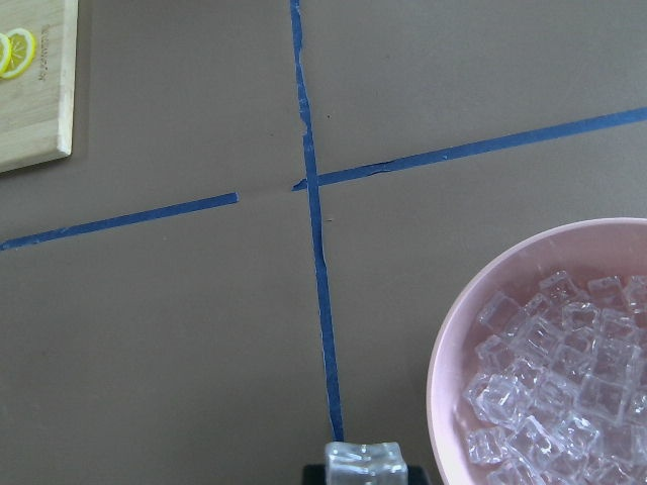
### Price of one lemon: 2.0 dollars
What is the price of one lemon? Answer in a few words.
2.0 dollars

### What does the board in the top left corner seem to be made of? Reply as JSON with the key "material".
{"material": "wood"}

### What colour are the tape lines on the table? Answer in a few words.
Dark blue

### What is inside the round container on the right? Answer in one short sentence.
Many clear, ice-like cubes are in the container.

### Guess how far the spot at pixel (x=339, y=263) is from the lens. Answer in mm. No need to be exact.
392mm.

